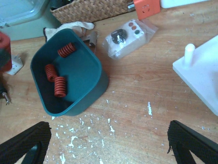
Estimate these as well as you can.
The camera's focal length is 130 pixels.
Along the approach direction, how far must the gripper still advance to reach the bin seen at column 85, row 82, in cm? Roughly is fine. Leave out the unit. 24
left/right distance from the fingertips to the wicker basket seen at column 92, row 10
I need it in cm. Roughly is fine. left by 5
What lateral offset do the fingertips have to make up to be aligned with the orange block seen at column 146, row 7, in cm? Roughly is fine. right by 9
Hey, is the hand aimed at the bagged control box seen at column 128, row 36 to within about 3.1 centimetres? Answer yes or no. No
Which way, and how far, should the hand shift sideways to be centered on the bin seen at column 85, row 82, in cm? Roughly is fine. left by 7
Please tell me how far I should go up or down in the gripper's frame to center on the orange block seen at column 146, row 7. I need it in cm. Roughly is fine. up by 9
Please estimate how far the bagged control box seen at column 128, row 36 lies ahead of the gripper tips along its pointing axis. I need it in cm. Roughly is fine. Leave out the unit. 26
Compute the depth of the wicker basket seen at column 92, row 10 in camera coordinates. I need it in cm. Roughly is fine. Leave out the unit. 39
